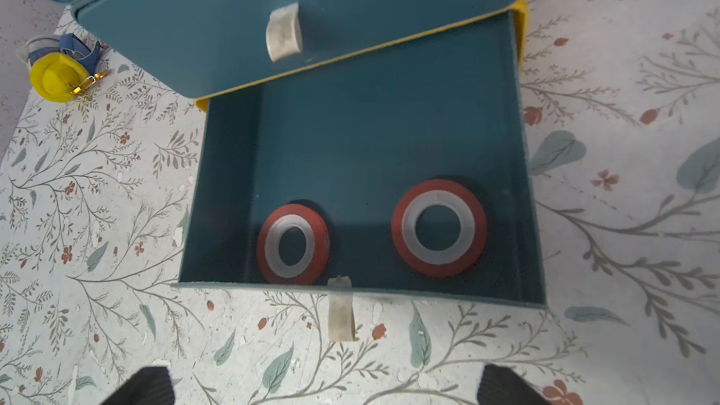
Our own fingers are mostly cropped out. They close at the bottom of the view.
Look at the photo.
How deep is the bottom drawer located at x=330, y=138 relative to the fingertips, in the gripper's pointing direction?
Still 188 millimetres.
